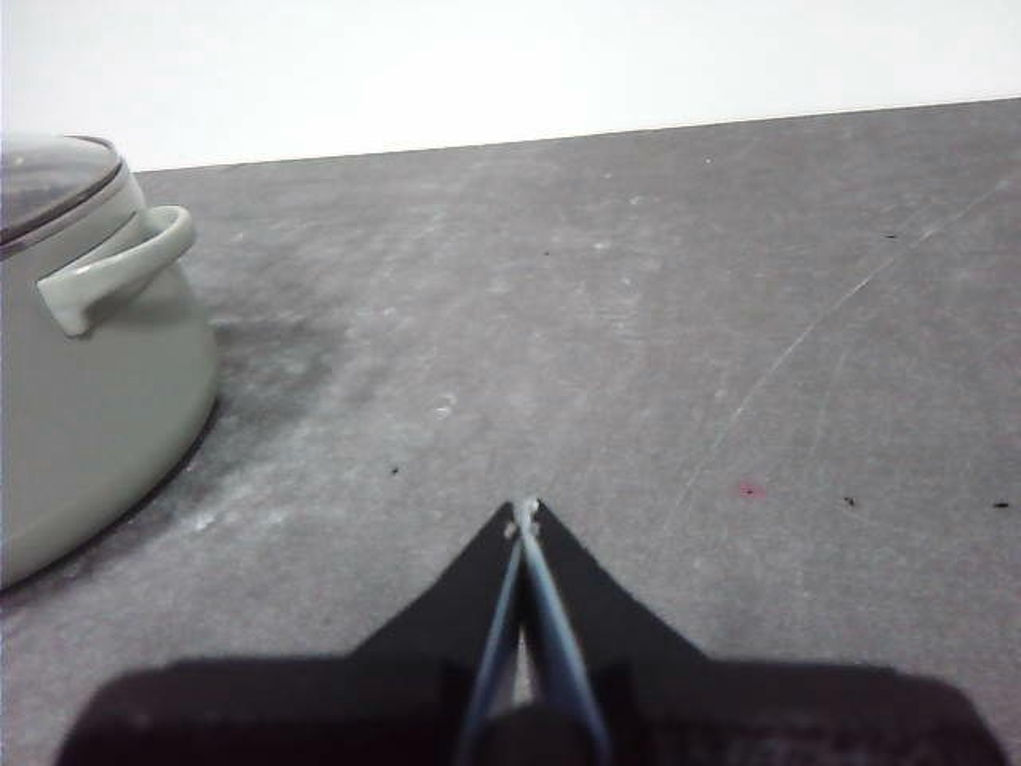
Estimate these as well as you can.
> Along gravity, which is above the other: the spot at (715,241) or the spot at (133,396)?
The spot at (133,396).
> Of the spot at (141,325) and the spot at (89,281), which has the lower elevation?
The spot at (141,325).
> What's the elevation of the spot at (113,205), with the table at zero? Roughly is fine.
About 129 mm.
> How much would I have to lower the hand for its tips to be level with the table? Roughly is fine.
About 118 mm.
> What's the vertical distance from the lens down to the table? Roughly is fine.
About 213 mm.
